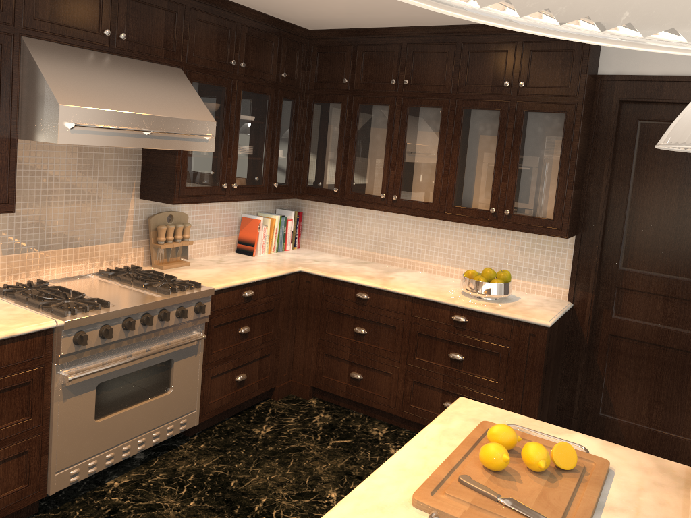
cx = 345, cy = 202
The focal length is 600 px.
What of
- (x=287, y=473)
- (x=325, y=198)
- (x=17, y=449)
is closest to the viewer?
(x=17, y=449)

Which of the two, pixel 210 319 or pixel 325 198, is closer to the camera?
pixel 210 319

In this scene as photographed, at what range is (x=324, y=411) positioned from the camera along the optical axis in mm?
3976

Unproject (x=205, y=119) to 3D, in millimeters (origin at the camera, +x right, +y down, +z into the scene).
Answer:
(-759, -454, 3231)

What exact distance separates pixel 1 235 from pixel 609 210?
11.3 feet

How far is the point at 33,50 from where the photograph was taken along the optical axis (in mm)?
2617

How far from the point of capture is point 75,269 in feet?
10.9

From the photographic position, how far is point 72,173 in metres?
3.24

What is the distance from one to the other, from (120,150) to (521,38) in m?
2.48

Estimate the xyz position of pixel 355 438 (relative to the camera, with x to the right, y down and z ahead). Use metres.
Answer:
(0.06, 1.44, 3.64)

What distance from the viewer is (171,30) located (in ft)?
10.9

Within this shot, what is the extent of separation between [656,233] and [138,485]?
127 inches

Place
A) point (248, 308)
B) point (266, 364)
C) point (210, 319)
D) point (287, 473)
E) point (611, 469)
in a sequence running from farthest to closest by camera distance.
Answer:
point (266, 364) → point (248, 308) → point (210, 319) → point (287, 473) → point (611, 469)

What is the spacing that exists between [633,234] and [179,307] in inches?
107

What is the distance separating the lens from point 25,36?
2.65m

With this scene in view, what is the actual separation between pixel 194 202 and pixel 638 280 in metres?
2.76

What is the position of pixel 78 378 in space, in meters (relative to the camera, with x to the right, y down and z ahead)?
(-1.19, 0.79, 2.67)

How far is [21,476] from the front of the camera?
101 inches

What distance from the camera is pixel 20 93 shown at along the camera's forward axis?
2646mm

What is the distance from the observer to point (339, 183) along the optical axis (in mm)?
4306

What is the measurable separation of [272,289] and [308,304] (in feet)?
1.10

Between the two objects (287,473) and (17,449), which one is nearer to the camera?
(17,449)

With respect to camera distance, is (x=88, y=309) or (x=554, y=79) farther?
(x=554, y=79)
